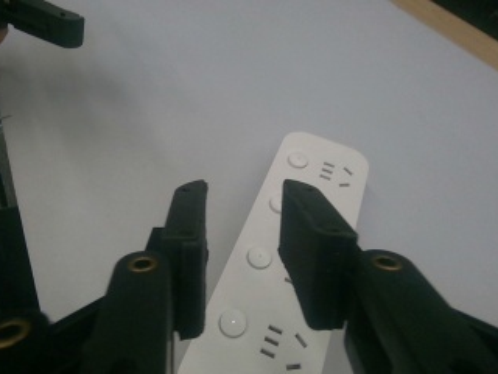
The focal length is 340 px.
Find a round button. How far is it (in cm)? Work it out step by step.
Pixel: (232, 317)
Endpoints: (220, 324), (246, 324)
Size in pixels = 246 - 220 = 26 px
Actual size ≈ 1.4 cm
Distance = focal length * actual size / size in pixels = 340 * 1.4 / 26 = 18.3 cm
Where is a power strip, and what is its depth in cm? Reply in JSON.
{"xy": [257, 338], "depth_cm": 18.0}
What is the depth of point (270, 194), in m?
0.235
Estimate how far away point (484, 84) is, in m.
0.373
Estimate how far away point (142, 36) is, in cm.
39.4
